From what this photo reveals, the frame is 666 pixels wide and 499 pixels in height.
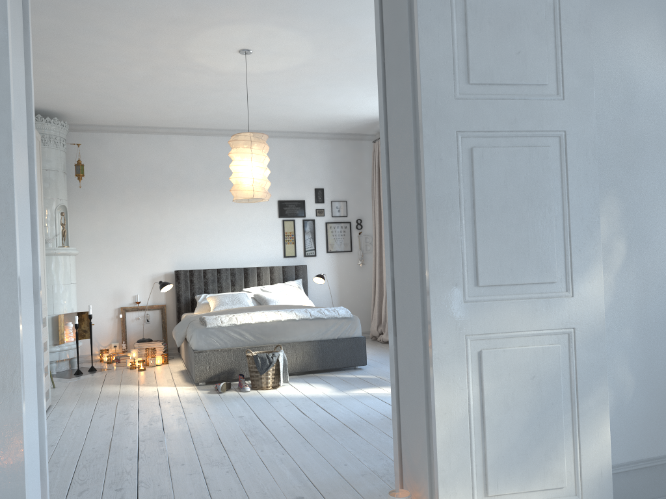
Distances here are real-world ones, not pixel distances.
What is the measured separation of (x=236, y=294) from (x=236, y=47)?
3.00 metres

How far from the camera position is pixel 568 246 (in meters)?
2.10

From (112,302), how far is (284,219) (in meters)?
2.39

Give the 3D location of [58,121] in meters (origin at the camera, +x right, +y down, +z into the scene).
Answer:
(-2.97, -1.51, 6.25)

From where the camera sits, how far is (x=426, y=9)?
202 cm

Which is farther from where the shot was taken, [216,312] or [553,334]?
[216,312]

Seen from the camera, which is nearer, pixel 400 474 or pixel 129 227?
pixel 400 474

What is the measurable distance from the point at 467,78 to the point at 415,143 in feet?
0.95

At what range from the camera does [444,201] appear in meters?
2.02

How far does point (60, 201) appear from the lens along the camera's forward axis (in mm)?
6279

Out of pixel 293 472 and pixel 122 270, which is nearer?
pixel 293 472

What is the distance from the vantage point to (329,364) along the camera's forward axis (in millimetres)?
5520

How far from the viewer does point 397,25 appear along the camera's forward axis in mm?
2173

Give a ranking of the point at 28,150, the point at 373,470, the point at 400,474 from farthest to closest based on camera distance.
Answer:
the point at 373,470 > the point at 400,474 > the point at 28,150

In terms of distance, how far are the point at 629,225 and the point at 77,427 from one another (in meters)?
3.58

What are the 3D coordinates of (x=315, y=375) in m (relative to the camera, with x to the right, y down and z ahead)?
(-0.16, 1.09, 5.44)

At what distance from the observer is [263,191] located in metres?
4.60

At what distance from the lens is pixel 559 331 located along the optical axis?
6.84 ft

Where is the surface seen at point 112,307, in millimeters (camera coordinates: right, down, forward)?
(-2659, 575, 6965)

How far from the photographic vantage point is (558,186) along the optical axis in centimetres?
210

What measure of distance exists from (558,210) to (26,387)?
1.85 m

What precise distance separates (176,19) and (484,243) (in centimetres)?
309

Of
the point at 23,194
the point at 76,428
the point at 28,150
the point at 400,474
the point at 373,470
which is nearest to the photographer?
the point at 23,194
